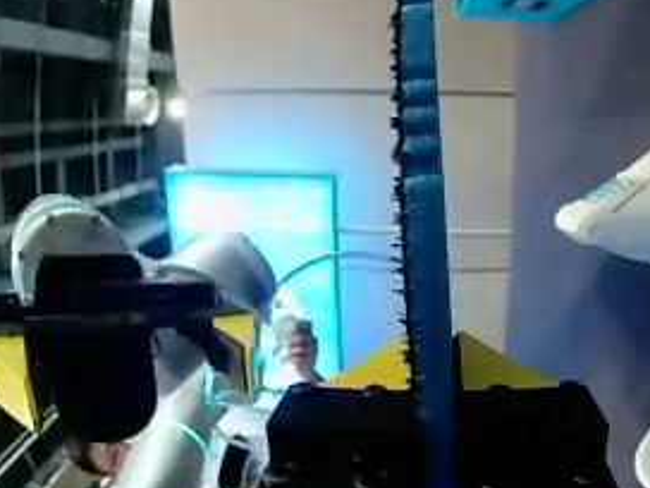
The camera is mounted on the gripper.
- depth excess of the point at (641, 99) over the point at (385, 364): 0.27 m
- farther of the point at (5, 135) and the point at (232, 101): the point at (5, 135)
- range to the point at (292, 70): 1.86 m
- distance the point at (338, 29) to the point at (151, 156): 6.22 m
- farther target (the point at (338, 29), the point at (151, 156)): the point at (151, 156)
